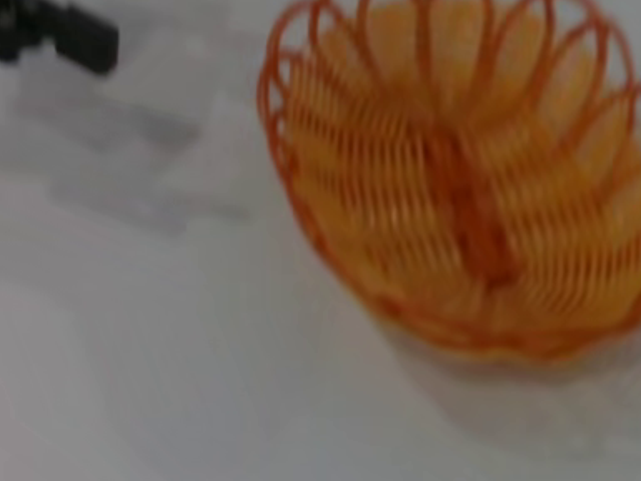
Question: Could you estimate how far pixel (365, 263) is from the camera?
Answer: That's 32.1 centimetres.

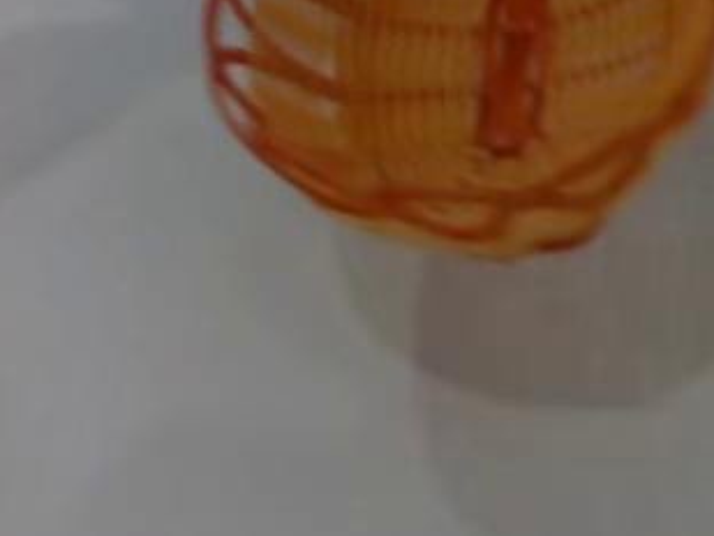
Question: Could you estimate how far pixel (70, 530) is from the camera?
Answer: That's 32.2 centimetres.

